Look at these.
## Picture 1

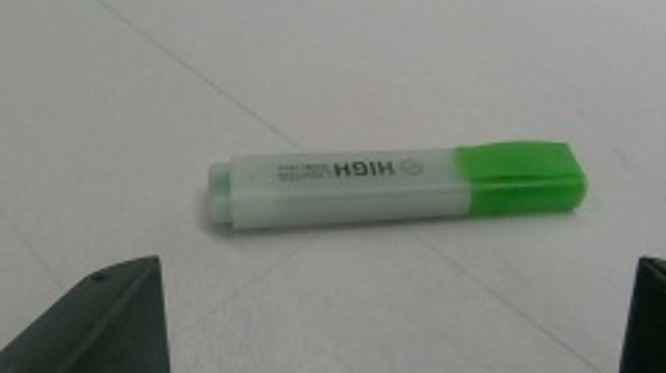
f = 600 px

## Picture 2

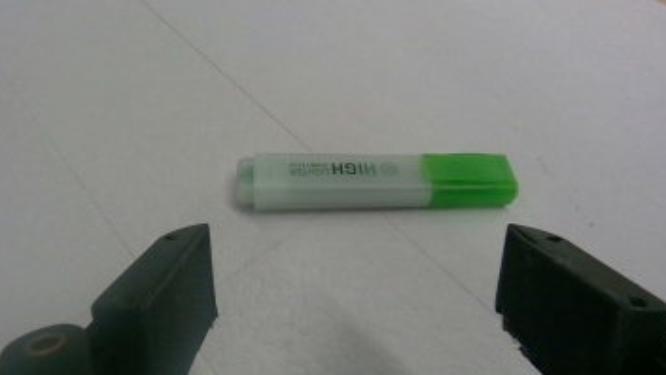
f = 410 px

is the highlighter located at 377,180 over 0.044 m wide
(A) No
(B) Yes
A

